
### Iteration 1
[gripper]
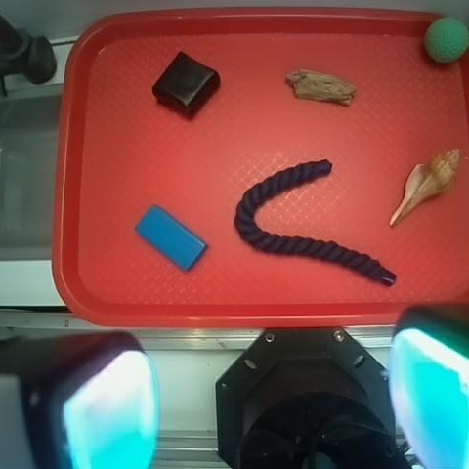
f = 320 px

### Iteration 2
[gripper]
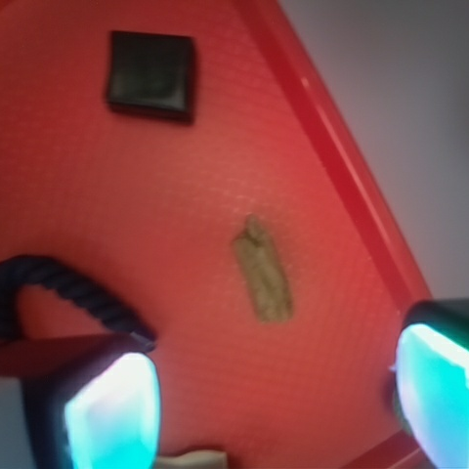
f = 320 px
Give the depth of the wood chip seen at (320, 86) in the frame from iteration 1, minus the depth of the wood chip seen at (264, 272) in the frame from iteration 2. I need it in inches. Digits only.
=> 4.3
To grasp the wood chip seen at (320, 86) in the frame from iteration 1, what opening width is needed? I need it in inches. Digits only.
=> 0.9
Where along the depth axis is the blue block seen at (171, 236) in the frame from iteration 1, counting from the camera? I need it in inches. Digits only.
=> 10.9
